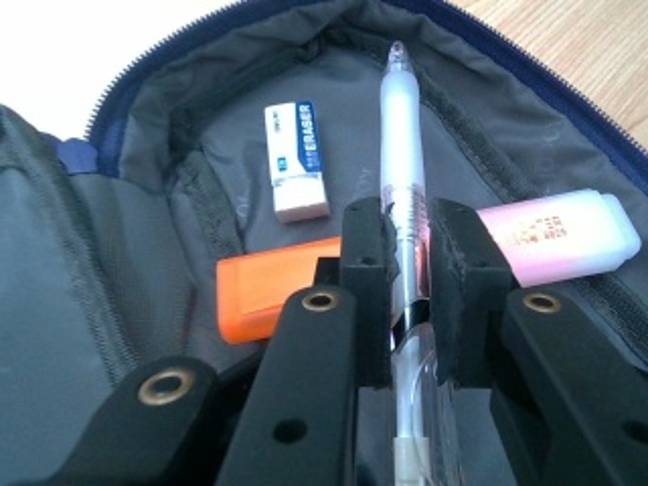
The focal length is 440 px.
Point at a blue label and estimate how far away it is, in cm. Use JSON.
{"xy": [308, 130], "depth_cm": 15.4}
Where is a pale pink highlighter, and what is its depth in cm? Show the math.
Position in the image: (565, 237)
Opposite edges: (553, 197), (569, 278)
Span in pixels = sqrt((569 - 553)^2 + (278 - 197)^2) = 83 px
Physical span ≈ 2.4 cm
Distance from the camera = focal length * physical span / span in pixels = 440 * 2.4 / 83 = 12.7 cm
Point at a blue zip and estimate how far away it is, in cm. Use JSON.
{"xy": [108, 132], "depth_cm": 14.0}
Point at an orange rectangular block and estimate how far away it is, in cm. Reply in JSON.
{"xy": [264, 290], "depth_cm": 11.8}
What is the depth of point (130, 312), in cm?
11.5
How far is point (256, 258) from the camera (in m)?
0.122
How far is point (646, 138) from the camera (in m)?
0.174
